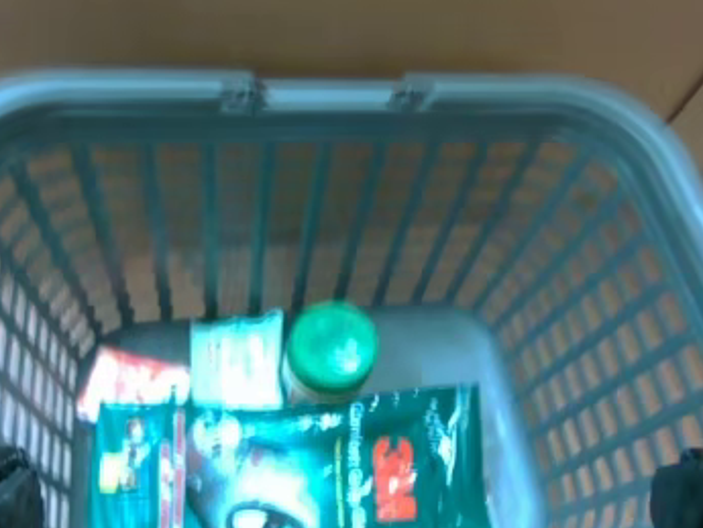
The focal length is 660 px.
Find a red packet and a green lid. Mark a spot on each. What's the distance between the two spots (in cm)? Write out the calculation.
Red packet: at (133, 380), depth ≈ 49.5 cm
Green lid: at (331, 349), depth ≈ 47.8 cm
Difference across the image ≈ 15.1 cm
Depth difference = 49.5 - 47.8 = 1.7 cm
Distance = √(difference across the image² + depth difference²) = √(15.1² + 1.7²) = 15.2 cm
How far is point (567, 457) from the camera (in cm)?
49.0
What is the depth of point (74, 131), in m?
0.356
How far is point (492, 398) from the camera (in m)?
0.570
